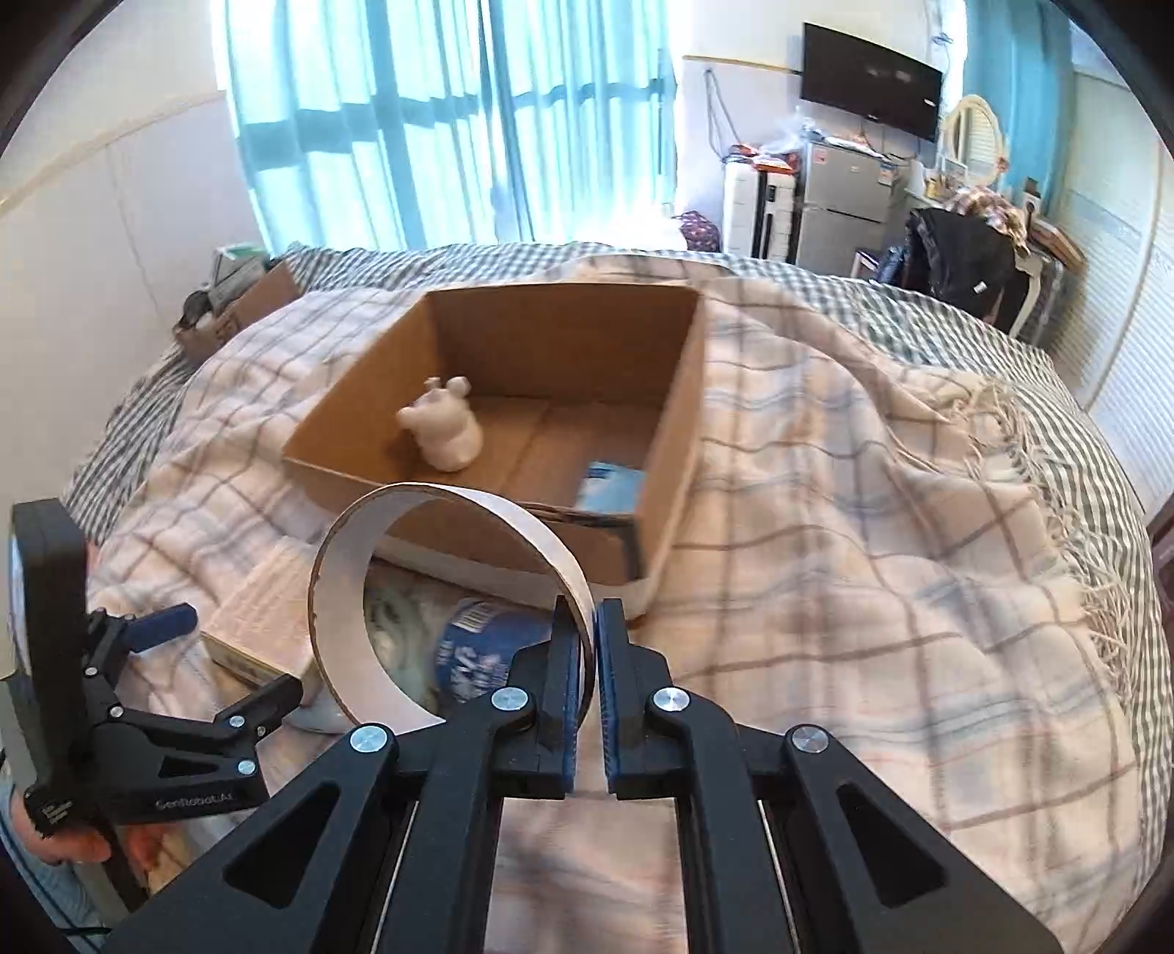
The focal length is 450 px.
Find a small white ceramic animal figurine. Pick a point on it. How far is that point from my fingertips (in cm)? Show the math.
Where the fingertips would meet: pixel (590, 617), depth ≈ 12.9 cm
Small white ceramic animal figurine: pixel (439, 428), depth ≈ 30.9 cm
Ahead = object depth - fingertip depth = 30.9 - 12.9 = 18.0 cm
Right of the fingertips ≈ -10.6 cm
Down from the fingertips ≈ -8.2 cm
Distance = √(ahead² + right² + down²) = √(18.0² + (-10.6)² + (-8.2)²) = 22.4 cm
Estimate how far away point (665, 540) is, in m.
0.232
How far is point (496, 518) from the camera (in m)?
0.105
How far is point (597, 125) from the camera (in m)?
1.711
